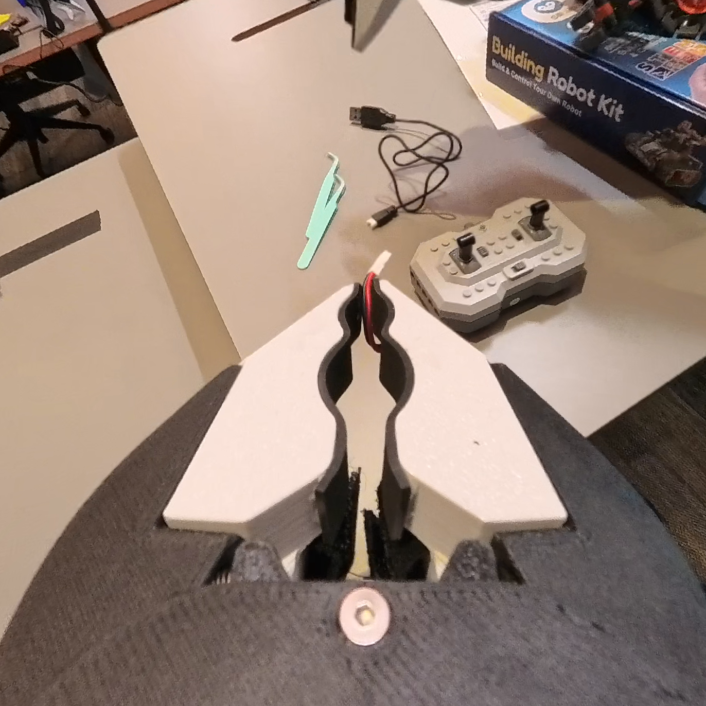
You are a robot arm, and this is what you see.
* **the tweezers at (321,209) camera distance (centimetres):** 33.3
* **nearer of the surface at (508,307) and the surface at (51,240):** surface at (508,307)
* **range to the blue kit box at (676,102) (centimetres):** 24.3
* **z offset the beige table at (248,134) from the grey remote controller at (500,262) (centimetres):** 16.6
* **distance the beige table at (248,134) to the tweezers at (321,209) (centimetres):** 14.6
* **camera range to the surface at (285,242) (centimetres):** 32.8
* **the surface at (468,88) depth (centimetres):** 37.7
